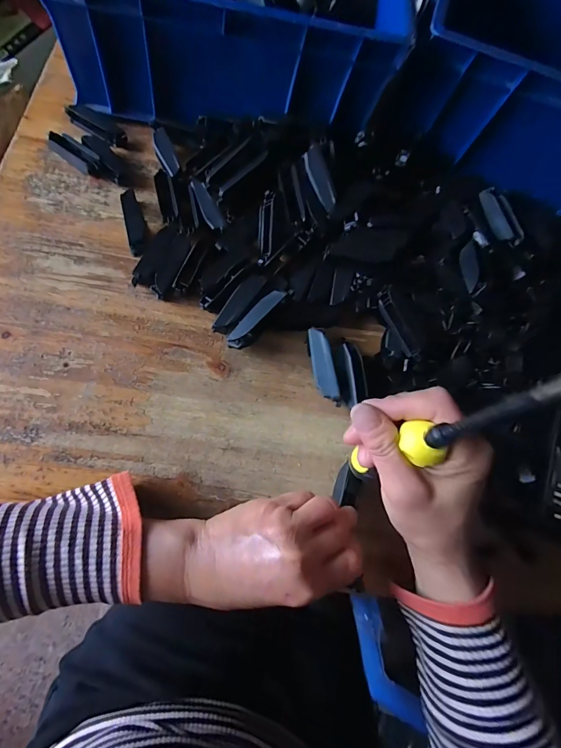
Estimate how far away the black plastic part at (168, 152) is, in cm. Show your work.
Endpoints: (155, 129), (176, 175)
True size: about 5.6 cm
Size in pixels = sqrt((176 - 155)^2 + (175 - 129)^2) = 51 px
Focal length: about 350 px
Distance = focal length * true size / size in pixels = 350 * 5.6 / 51 = 38.4 cm
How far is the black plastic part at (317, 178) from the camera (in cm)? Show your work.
Endpoints: (309, 147), (331, 211)
True size: about 7.0 cm
Size in pixels = sqrt((331 - 309)^2 + (211 - 147)^2) = 68 px
Distance = focal length * true size / size in pixels = 350 * 7.0 / 68 = 36.0 cm
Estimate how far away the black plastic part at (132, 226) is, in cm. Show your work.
Endpoints: (129, 187), (141, 254)
True size: about 6.8 cm
Size in pixels = sqrt((141 - 129)^2 + (254 - 187)^2) = 68 px
Distance = focal length * true size / size in pixels = 350 * 6.8 / 68 = 35.0 cm
